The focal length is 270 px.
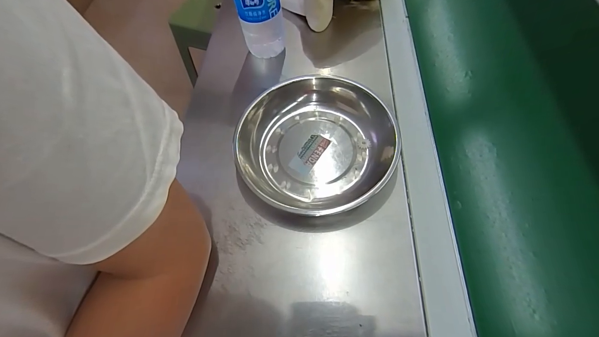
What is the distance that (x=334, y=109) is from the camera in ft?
1.163

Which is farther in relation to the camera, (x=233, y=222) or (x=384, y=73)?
(x=384, y=73)

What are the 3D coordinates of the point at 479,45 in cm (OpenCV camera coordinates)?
(41.5, -28.4, 61.4)

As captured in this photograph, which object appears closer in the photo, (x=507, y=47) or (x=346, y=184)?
(x=346, y=184)

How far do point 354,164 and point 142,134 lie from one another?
0.744 ft

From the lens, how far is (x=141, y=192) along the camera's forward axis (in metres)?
0.169

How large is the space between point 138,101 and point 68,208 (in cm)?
8.1

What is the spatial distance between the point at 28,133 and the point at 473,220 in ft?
1.184

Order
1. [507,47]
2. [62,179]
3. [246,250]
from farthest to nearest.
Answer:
[507,47] > [246,250] > [62,179]

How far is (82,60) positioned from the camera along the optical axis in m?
0.146

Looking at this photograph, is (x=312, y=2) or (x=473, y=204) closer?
(x=473, y=204)

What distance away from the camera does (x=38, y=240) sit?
0.148 metres

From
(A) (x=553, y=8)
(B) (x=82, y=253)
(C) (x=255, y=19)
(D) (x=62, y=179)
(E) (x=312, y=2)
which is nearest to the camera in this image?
(D) (x=62, y=179)

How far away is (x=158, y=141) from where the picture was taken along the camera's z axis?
0.623ft

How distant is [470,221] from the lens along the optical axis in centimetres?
29.0

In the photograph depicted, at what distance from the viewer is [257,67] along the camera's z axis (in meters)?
0.446

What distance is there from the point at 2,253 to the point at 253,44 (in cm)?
36.0

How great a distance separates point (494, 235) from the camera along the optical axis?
0.922 feet

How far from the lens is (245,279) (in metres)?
0.274

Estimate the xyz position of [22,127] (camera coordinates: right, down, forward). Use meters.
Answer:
(-0.119, -0.018, 0.114)

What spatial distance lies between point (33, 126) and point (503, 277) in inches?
14.61

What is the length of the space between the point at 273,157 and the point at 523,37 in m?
0.604

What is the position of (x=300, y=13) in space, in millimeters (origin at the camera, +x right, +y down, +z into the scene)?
(1, -271, 466)
